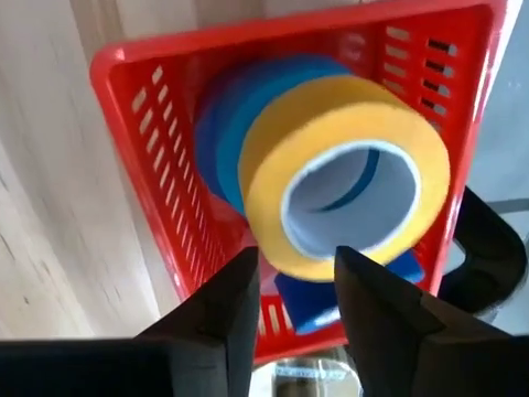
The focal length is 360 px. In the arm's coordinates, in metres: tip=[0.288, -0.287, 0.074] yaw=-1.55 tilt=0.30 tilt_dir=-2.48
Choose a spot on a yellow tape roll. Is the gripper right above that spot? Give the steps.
Yellow tape roll: at (351, 175)
Spot straight below the gripper: (302, 258)
Gap right in the image ≈ 0.020 m
Gap up in the image ≈ 0.016 m
Image right, in the arm's axes = (cos(yaw), sin(yaw)) = (cos(-1.55), sin(-1.55)) = (0.021, -1.000)
Image up, in the arm's axes = (-sin(yaw), cos(yaw)) = (1.000, 0.021)
Move = gap right * image right + gap up * image up = 0.020 * (0.021, -1.000) + 0.016 * (1.000, 0.021) = (0.016, -0.020) m
Goal = tip + move = (0.288, -0.287) + (0.016, -0.020) = (0.304, -0.307) m
Distance to move = sqrt(0.016^2 + (-0.020)^2) = 0.026 m
Lined up (within 0.02 m)? 0.026 >= 0.02, so no
